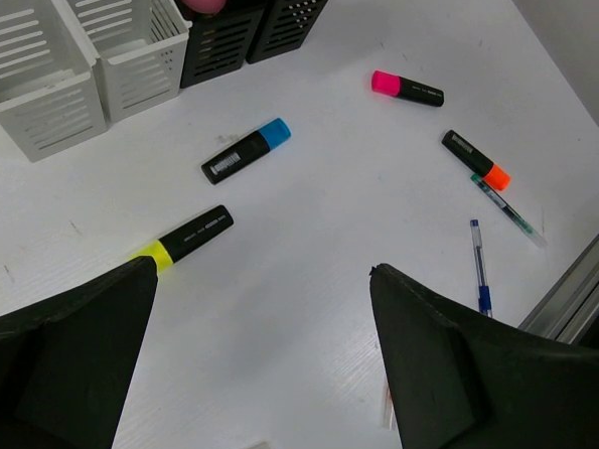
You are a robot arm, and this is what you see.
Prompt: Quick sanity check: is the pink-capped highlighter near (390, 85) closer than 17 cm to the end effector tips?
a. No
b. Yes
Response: a.

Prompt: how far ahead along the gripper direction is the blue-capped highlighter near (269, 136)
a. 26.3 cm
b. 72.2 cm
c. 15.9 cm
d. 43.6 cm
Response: a.

